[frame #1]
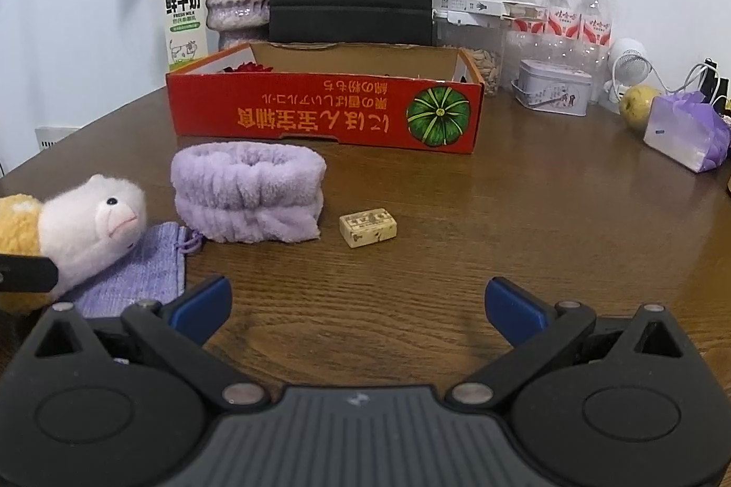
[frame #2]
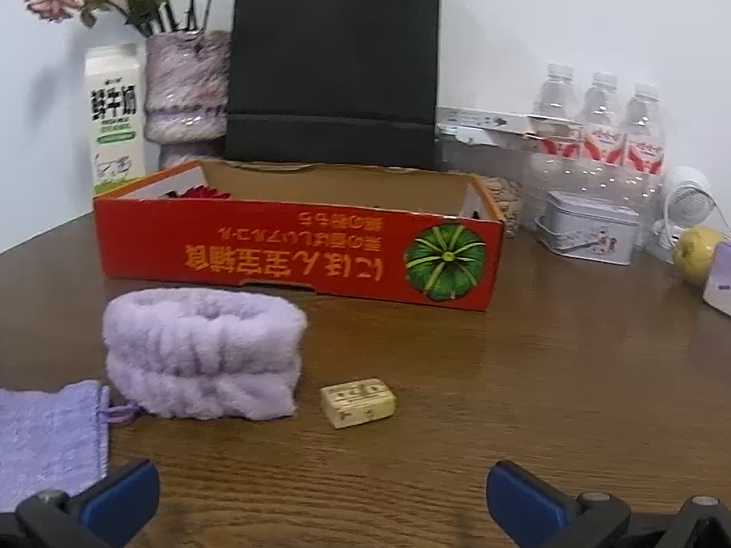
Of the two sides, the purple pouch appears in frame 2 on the left.
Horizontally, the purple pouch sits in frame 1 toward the right.
